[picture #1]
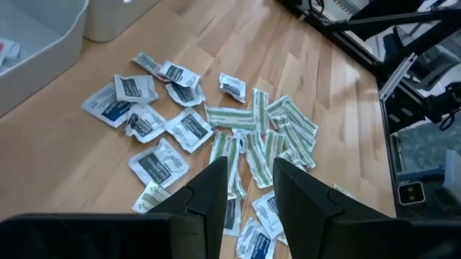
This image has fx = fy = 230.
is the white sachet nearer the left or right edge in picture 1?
Left.

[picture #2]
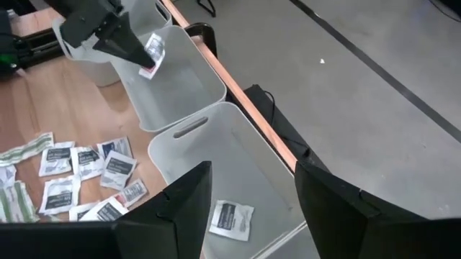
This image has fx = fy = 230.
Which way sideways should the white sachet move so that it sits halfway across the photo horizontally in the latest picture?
Right.

